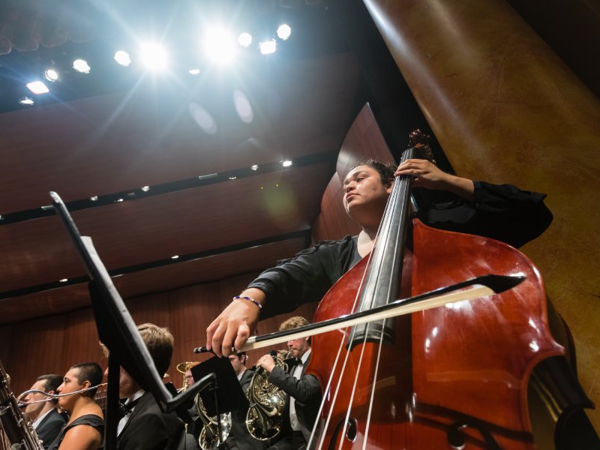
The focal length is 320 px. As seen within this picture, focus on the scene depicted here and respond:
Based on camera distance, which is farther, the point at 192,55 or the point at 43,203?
the point at 43,203

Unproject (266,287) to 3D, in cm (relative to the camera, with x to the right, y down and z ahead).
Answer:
(-12, 22, 115)

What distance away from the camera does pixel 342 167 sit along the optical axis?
4114mm

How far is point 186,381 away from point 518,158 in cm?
378

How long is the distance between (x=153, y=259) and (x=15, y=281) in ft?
8.05

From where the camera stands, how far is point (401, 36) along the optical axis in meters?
1.95

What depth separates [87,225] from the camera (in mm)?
4826

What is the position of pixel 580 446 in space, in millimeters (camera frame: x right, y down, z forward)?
(750, 594, 896)

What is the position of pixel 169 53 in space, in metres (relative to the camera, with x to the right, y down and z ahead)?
(-1.23, -1.62, 3.01)

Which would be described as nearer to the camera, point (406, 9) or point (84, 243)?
point (84, 243)

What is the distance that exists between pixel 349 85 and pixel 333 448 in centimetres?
371

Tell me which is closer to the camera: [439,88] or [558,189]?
[558,189]

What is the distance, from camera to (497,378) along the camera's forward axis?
1.74 ft

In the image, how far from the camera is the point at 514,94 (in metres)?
1.45

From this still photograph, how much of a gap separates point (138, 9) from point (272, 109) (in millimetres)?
1597

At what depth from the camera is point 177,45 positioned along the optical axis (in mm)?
2991

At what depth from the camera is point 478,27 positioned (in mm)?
1644

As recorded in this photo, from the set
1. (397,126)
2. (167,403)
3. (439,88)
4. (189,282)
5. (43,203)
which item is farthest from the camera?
(189,282)

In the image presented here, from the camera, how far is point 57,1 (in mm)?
2531

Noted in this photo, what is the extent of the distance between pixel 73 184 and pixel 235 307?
14.0 feet

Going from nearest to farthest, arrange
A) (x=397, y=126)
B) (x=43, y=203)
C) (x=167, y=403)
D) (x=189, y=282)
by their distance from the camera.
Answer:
(x=167, y=403) → (x=397, y=126) → (x=43, y=203) → (x=189, y=282)

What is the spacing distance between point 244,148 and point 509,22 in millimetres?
3157

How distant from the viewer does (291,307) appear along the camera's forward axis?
4.27ft
